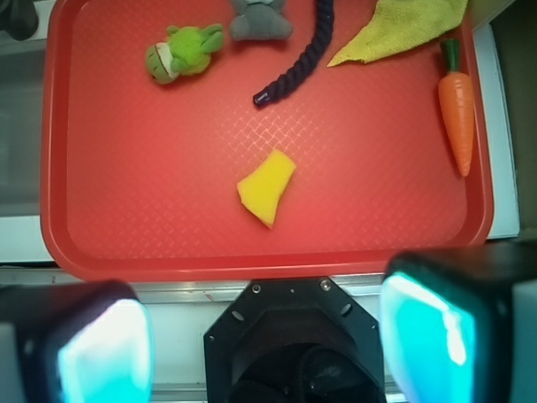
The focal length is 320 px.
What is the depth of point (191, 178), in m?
0.29
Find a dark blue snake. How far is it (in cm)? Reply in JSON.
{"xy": [323, 28], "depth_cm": 29.3}
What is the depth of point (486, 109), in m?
0.32
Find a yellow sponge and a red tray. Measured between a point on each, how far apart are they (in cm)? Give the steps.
Yellow sponge: at (265, 187), depth ≈ 26.3 cm
Red tray: at (71, 231), depth ≈ 28.5 cm
Gap in the image plane ≈ 18.2 cm
Depth gap = 28.5 − 26.3 = 2.2 cm
Total distance = √(gap in the image plane² + depth gap²) = √(18.2² + 2.2²) = 18.3 cm
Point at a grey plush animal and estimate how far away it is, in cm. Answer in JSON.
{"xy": [259, 9], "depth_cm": 27.5}
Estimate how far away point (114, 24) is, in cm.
30.5
